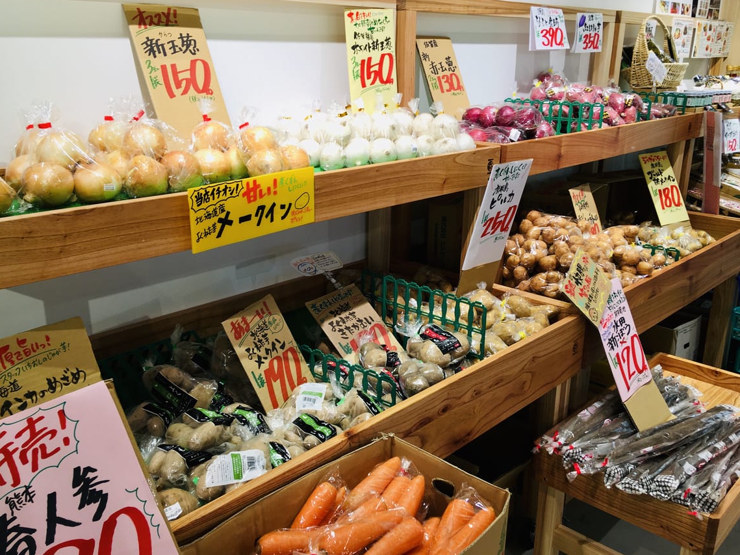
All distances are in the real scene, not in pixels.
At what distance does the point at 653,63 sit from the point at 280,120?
2311mm

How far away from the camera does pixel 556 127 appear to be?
99.8 inches

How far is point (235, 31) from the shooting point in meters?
1.82

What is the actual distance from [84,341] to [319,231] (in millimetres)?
1150

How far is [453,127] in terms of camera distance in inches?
75.9

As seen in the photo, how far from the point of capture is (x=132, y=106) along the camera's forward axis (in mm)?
1634

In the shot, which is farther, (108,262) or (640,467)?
(640,467)

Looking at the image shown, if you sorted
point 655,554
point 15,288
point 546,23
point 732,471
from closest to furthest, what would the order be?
point 15,288 < point 732,471 < point 655,554 < point 546,23

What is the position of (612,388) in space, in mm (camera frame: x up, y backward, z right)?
(-400, -2317, 871)

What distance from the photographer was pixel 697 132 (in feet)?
10.1

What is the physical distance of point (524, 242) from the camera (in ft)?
7.78

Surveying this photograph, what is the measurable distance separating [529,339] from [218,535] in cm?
103

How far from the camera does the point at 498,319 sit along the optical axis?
202 cm

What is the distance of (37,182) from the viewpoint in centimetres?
112

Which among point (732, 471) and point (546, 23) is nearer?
point (732, 471)

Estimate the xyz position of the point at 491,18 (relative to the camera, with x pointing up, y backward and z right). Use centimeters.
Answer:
(108, -268, 51)

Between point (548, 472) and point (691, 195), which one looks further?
point (691, 195)

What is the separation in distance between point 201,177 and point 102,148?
29cm

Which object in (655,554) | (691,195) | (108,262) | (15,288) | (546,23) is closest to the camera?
(108,262)

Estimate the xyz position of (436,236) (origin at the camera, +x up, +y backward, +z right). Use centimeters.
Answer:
(15, -243, 25)

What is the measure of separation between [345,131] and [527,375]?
848 mm

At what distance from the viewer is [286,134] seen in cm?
168

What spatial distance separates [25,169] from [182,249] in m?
0.31
